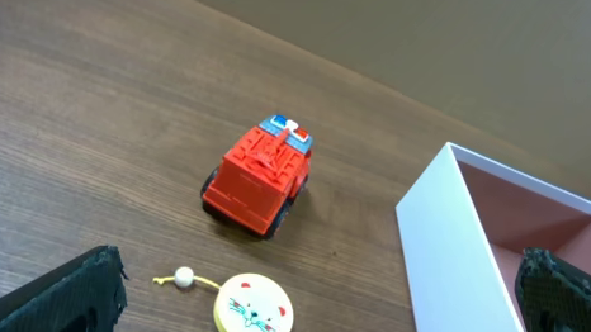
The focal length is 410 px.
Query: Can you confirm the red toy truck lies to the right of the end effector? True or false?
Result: false
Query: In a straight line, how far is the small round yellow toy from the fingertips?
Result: From the end effector fingertips to the small round yellow toy it is 18.6 centimeters.
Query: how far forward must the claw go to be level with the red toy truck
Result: Along where the gripper points, the separation between its tips and the red toy truck is 15.3 centimeters.
